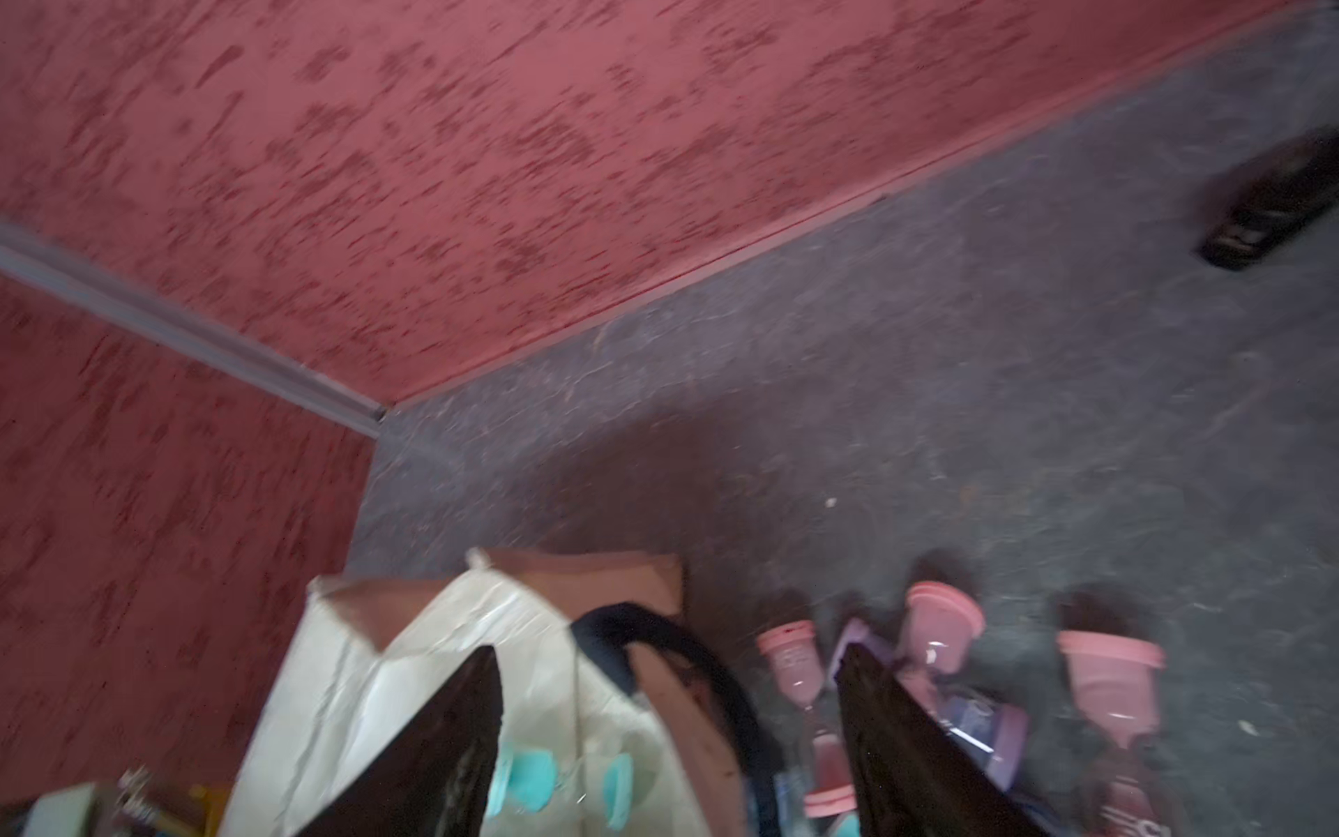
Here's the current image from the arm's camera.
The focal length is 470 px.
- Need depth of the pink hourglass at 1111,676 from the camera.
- 255 mm.
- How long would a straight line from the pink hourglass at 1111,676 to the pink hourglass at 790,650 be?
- 172 mm.
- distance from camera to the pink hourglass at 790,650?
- 326 mm.
